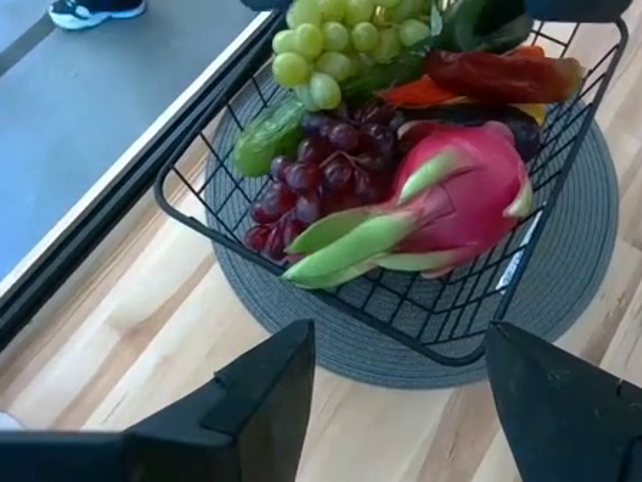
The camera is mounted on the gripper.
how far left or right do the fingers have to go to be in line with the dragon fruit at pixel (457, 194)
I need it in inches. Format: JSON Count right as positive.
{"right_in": 1.6}
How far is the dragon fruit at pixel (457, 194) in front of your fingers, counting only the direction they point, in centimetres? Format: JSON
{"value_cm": 16.7}
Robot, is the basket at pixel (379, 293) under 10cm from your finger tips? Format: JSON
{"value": false}
